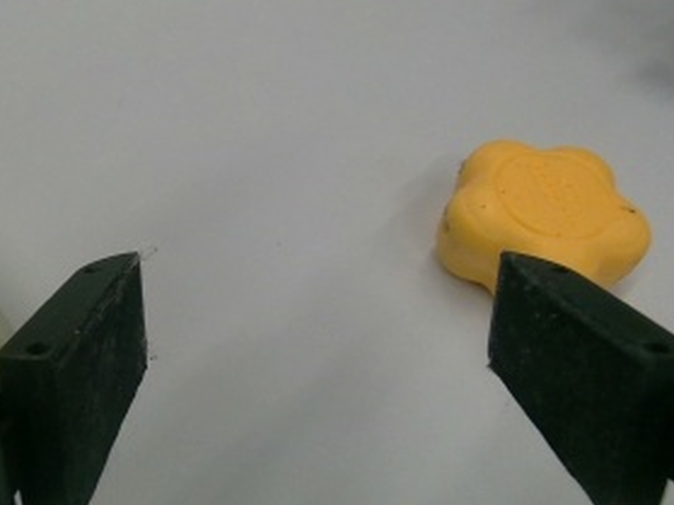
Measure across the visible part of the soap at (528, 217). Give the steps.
True size: about 6.4 cm
Opposite edges: (443, 217), (646, 217)
Apparent size = 646 - 443 = 203 px
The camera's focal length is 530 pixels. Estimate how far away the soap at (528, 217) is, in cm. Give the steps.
Distance = focal length * true size / apparent size = 530 * 6.4 / 203 = 16.7 cm
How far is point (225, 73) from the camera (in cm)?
26.1
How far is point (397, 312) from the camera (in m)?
0.19
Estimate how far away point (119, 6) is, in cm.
29.7
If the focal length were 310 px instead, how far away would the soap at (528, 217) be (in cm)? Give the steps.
Distance = focal length * true size / apparent size = 310 * 6.4 / 203 = 9.8 cm
